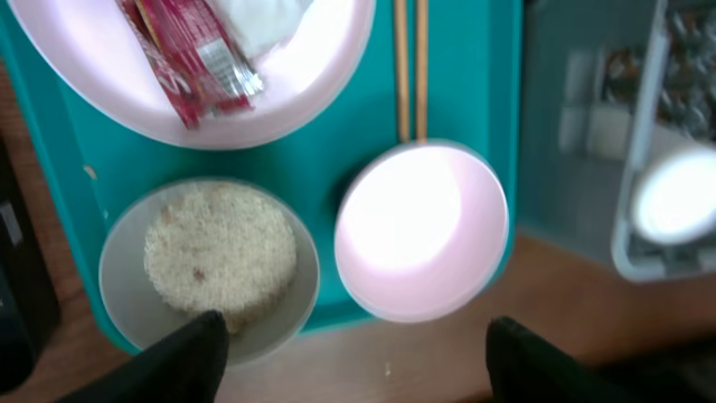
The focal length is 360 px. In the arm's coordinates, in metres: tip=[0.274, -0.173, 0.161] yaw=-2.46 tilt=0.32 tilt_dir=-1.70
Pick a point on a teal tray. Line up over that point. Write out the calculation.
Teal tray: pixel (304, 167)
Spot straight below the gripper: (301, 194)
Error right in the picture ≈ 0.003 m
Error up in the picture ≈ 0.020 m
Picture right, in the arm's axes = (cos(yaw), sin(yaw)) = (cos(-2.46), sin(-2.46)) = (-0.777, -0.630)
Picture up, in the arm's axes = (-sin(yaw), cos(yaw)) = (0.630, -0.777)
Move = error right · picture right + error up · picture up = 0.003 · (-0.777, -0.630) + 0.020 · (0.630, -0.777) = (0.010, -0.017) m
Goal = tip + move = (0.274, -0.173) + (0.010, -0.017) = (0.284, -0.190) m
Length of the move = √(0.010² + (-0.017)²) = 0.01972 m
Lined up before the move (within 0.02 m)? 0.01972 < 0.02, so yes
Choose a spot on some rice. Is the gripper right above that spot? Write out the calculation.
Rice: pixel (219, 241)
Spot straight below the gripper: (301, 194)
Error right in the picture ≈ -0.055 m
Error up in the picture ≈ -0.026 m
Picture right, in the arm's axes = (cos(yaw), sin(yaw)) = (cos(-2.46), sin(-2.46)) = (-0.777, -0.630)
Picture up, in the arm's axes = (-sin(yaw), cos(yaw)) = (0.630, -0.777)
Move = error right · picture right + error up · picture up = -0.055 · (-0.777, -0.630) + (-0.026) · (0.630, -0.777) = (0.026, 0.055) m
Goal = tip + move = (0.274, -0.173) + (0.026, 0.055) = (0.300, -0.118) m
Length of the move = √(0.026² + 0.055²) = 0.061 m
Lined up (within 0.02 m)? 0.061 ≥ 0.02, so no
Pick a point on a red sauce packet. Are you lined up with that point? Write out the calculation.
Red sauce packet: pixel (207, 77)
Spot straight below the gripper: (301, 194)
Error right in the picture ≈ -0.053 m
Error up in the picture ≈ 0.075 m
Picture right, in the arm's axes = (cos(yaw), sin(yaw)) = (cos(-2.46), sin(-2.46)) = (-0.777, -0.630)
Picture up, in the arm's axes = (-sin(yaw), cos(yaw)) = (0.630, -0.777)
Move = error right · picture right + error up · picture up = -0.053 · (-0.777, -0.630) + 0.075 · (0.630, -0.777) = (0.088, -0.025) m
Goal = tip + move = (0.274, -0.173) + (0.088, -0.025) = (0.362, -0.198) m
Length of the move = √(0.088² + (-0.025)²) = 0.091 m
Lined up (within 0.02 m)? 0.091 ≥ 0.02, so no
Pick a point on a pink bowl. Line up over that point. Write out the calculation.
Pink bowl: pixel (423, 227)
Spot straight below the gripper: (301, 194)
Error right in the picture ≈ 0.091 m
Error up in the picture ≈ -0.027 m
Picture right, in the arm's axes = (cos(yaw), sin(yaw)) = (cos(-2.46), sin(-2.46)) = (-0.777, -0.630)
Picture up, in the arm's axes = (-sin(yaw), cos(yaw)) = (0.630, -0.777)
Move = error right · picture right + error up · picture up = 0.091 · (-0.777, -0.630) + (-0.027) · (0.630, -0.777) = (-0.088, -0.036) m
Goal = tip + move = (0.274, -0.173) + (-0.088, -0.036) = (0.186, -0.209) m
Length of the move = √((-0.088)² + (-0.036)²) = 0.095 m
Lined up before the move (within 0.02 m)? 0.095 ≥ 0.02, so no
